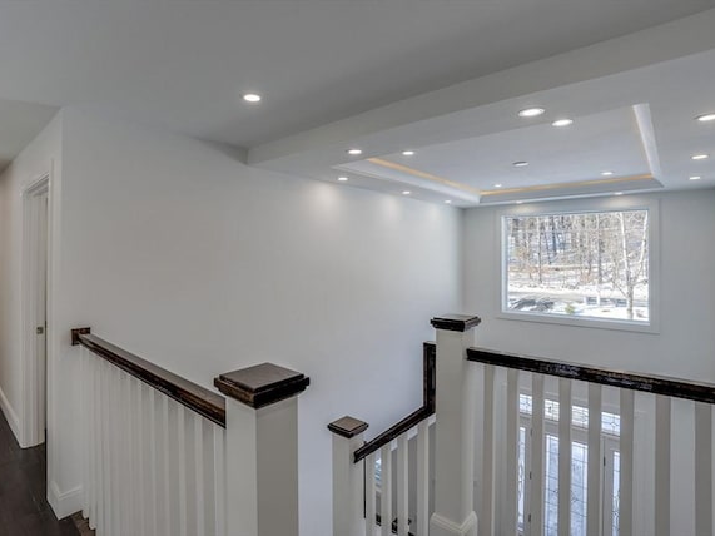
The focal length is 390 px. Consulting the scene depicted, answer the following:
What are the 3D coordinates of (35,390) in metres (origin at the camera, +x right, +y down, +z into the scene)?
(-2.54, 0.96, 2.99)

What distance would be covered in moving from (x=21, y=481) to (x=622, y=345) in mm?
6507

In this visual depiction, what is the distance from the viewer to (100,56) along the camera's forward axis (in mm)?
1792

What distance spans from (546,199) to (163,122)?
4965 millimetres

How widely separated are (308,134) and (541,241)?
4611mm

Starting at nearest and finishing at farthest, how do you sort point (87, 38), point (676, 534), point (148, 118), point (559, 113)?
point (87, 38) → point (559, 113) → point (148, 118) → point (676, 534)

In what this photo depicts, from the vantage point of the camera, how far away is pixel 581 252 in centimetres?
579

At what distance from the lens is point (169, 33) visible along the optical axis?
1.62 meters

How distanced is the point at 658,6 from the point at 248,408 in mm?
2019

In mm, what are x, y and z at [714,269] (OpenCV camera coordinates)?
(4232, 23, 4675)

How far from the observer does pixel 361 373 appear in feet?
15.4

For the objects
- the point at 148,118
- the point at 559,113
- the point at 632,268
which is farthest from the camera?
the point at 632,268

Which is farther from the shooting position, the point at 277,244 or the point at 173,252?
the point at 277,244

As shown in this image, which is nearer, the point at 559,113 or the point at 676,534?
the point at 559,113

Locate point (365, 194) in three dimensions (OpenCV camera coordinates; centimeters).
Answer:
(9, -90, 476)

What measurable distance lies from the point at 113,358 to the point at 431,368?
15.2 ft

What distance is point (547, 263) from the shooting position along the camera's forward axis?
6093 millimetres

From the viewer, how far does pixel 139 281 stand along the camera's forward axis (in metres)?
2.64

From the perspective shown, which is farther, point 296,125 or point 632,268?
point 632,268

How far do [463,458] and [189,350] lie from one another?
7.06 feet

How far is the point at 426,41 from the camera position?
1742mm

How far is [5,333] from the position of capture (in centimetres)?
366

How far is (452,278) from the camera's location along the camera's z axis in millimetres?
6477
